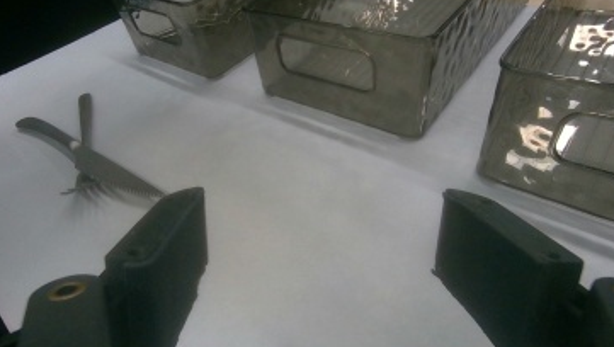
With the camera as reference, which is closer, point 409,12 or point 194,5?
point 194,5

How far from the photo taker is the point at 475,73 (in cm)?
31.6

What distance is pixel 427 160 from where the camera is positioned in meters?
0.253

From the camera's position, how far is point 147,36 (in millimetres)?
394

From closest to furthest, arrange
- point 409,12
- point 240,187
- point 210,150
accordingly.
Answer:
point 240,187
point 210,150
point 409,12

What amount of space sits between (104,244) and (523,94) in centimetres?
25.7

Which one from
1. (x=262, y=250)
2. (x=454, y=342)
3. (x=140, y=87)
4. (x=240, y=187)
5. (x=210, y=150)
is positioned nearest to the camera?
(x=454, y=342)

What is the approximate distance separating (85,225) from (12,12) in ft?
1.582

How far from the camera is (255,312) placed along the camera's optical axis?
0.624ft

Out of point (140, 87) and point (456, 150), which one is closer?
point (456, 150)

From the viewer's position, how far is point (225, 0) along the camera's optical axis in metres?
0.337

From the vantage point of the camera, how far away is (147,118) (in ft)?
1.098

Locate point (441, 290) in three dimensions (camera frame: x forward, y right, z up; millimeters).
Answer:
(188, 68, -59)

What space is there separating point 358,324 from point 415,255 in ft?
0.165

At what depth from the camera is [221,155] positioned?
28.4 cm

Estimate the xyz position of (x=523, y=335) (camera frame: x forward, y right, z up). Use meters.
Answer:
(0.074, 0.043, -0.032)

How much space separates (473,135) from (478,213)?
196 millimetres

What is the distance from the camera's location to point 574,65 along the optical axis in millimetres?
311

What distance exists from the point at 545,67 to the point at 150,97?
350 mm

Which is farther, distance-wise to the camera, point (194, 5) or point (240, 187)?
point (194, 5)

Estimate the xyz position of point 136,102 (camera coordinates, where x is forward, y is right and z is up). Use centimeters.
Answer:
(35.7, -16.7, 6.9)

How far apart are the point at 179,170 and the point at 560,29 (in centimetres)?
33.8

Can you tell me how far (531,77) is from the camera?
0.589ft
